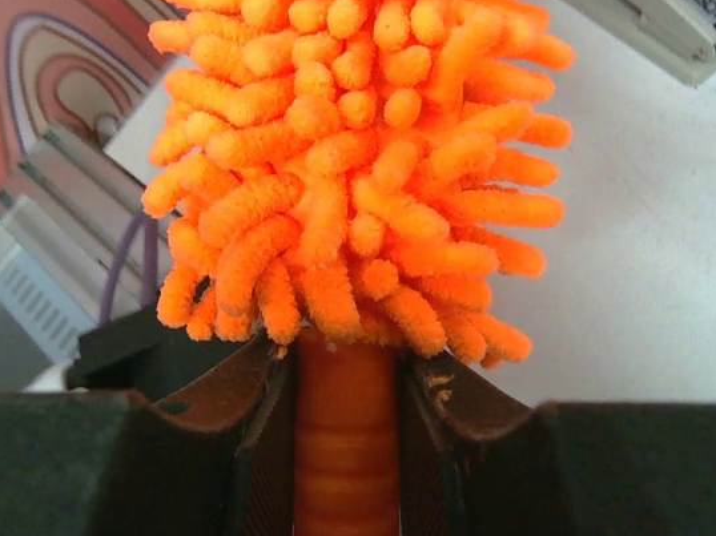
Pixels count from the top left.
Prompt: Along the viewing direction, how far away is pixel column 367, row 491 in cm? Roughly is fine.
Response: ~11 cm

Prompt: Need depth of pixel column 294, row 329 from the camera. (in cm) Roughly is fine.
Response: ~10 cm

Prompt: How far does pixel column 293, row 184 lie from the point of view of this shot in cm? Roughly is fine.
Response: ~10 cm

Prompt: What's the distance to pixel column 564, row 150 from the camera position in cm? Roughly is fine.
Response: ~30 cm

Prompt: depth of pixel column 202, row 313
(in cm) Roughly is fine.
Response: ~11 cm

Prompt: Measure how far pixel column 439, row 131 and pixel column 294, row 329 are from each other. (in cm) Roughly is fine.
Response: ~5 cm

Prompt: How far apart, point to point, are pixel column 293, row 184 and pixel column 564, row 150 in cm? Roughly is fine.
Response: ~24 cm

